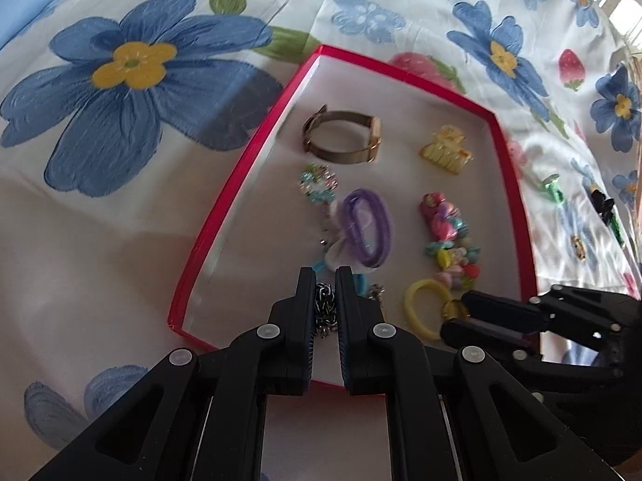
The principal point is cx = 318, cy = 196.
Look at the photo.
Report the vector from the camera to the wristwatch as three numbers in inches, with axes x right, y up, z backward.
(1.2, 1.4, -8.2)
